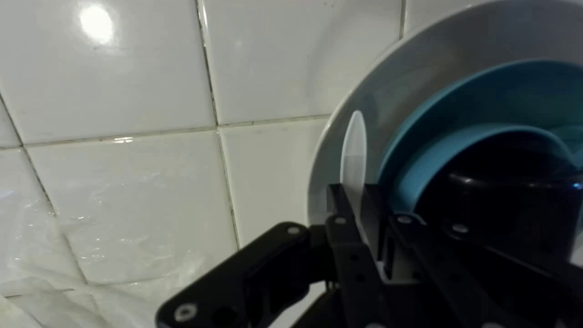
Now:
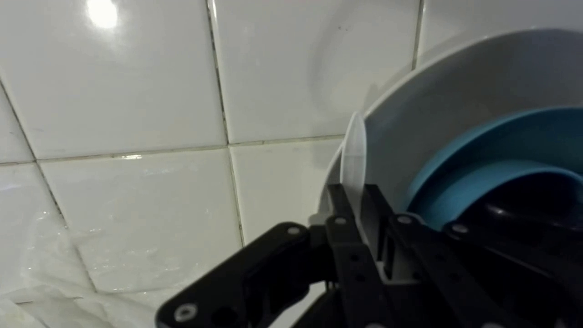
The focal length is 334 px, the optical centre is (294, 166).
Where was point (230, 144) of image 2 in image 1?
[219, 125]
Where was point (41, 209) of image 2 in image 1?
[28, 196]
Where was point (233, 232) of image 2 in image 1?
[225, 217]
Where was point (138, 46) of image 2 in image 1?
[124, 24]
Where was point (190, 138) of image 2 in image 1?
[179, 119]
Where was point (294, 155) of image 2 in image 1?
[283, 136]
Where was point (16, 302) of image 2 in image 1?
[5, 296]
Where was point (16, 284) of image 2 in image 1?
[4, 277]
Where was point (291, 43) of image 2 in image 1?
[278, 20]
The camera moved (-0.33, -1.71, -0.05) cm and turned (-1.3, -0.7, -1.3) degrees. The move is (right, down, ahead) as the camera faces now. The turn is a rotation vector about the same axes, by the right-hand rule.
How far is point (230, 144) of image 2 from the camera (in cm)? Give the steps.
Match in image 1: (219, 125)
Lens distortion: small
Corrected for the turn = (219, 125) rotated by (1.3, 0.7, 1.3) degrees = (224, 116)
Parallax in y = 116 - 144 = -28 px
Pixels from centre = 116 - 166 = -50 px
Depth = (focal length * move down - pixels from centre * move ahead) / parallax = (334 * (-1.71) - (-50) * (-0.05)) / (-28) = (-571.14 - 2.5) / (-28) = -573.64 / (-28) = 20.5 cm
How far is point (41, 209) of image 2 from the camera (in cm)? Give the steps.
Match in image 1: (28, 196)
Lens distortion: small
Corrected for the turn = (28, 196) rotated by (1.3, 0.7, 1.3) degrees = (34, 182)
Parallax in y = 182 - 209 = -27 px
Pixels from centre = 182 - 166 = 16 px
Depth = (focal length * move down - pixels from centre * move ahead) / parallax = (334 * (-1.71) - 16 * (-0.05)) / (-27) = (-571.14 - (-0.8)) / (-27) = -570.34 / (-27) = 21.1 cm
